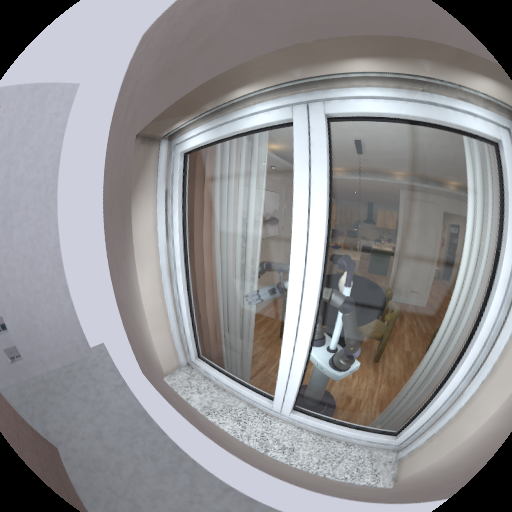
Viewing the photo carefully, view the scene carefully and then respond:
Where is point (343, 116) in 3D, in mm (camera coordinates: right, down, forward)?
(270, -431, 420)

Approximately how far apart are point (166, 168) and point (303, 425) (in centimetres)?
158.6

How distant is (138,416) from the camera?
5.860 m

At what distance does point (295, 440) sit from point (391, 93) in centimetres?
146.9

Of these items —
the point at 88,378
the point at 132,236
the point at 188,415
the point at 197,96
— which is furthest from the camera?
the point at 88,378

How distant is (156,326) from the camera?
955 mm

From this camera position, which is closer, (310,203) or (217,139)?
(310,203)

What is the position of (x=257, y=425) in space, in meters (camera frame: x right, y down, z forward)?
(0.008, 0.924, 0.725)

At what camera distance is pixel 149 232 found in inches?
34.01

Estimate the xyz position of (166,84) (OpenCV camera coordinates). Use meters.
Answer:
(-0.376, -0.720, 0.483)

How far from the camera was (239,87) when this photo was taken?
16.55 inches

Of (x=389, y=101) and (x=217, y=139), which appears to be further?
(x=217, y=139)

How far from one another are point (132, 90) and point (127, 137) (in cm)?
46.2

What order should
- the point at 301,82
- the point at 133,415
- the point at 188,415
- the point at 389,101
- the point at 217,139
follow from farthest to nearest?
the point at 133,415 → the point at 188,415 → the point at 217,139 → the point at 301,82 → the point at 389,101

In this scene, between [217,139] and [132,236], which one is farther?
[132,236]

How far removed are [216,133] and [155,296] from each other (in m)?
0.895

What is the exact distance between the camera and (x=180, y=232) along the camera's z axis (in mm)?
933

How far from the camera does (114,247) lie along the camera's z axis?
106.2 cm

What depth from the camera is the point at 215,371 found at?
1039 millimetres

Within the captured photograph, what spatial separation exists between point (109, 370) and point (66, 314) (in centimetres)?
485.8

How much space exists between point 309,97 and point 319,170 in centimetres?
26.0

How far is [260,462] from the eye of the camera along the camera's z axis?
675mm

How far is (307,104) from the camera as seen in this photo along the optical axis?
0.458 metres
